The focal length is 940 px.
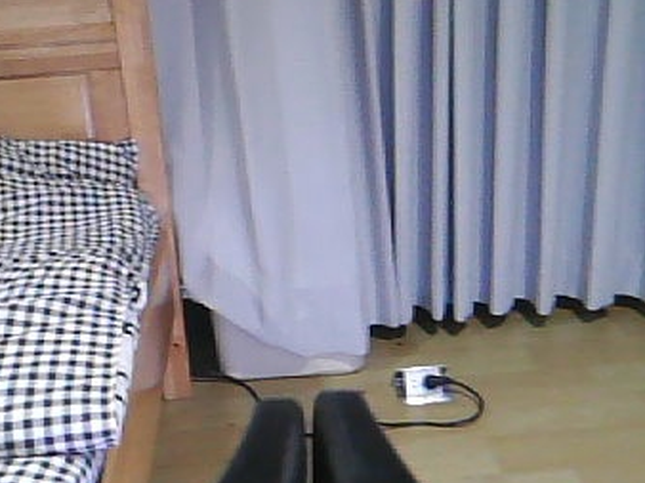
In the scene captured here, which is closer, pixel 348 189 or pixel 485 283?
pixel 348 189

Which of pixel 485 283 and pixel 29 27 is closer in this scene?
pixel 29 27

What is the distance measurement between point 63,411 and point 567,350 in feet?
4.850

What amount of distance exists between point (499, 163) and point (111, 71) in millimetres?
909

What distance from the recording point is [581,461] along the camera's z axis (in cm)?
181.7

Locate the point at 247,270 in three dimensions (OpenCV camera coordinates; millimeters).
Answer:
(-160, 62, 2026)

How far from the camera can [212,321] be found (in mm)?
2108

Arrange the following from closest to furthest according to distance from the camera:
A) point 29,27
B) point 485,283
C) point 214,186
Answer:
point 29,27
point 214,186
point 485,283

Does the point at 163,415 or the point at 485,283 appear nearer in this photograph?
the point at 163,415

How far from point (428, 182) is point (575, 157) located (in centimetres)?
35.1

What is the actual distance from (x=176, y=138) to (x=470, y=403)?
0.842 m

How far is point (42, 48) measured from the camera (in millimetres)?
1826

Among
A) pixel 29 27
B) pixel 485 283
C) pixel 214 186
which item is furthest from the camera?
pixel 485 283

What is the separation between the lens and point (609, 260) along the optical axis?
2.313m

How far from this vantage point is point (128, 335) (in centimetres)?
125.4

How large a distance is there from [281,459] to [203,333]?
2084mm

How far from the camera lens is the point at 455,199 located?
2.213m

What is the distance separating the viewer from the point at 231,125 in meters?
1.978

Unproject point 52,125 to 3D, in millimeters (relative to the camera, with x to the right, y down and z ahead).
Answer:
(-536, -232, 1875)

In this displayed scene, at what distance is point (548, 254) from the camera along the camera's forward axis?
2.291m

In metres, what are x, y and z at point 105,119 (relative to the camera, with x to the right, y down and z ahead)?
(-0.431, -0.244, 1.881)

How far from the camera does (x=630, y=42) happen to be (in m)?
2.151

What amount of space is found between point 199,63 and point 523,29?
730 millimetres
